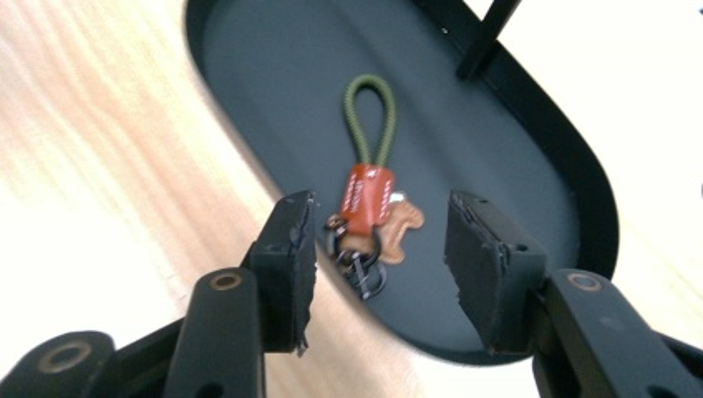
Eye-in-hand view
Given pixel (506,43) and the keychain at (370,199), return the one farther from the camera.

Pixel (506,43).

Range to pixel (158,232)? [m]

0.210 m.

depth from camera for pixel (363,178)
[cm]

21.0 cm.

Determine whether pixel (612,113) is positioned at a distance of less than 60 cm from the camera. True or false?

True.

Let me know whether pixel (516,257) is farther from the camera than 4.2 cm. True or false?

True.

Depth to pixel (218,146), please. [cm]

22.2 cm.

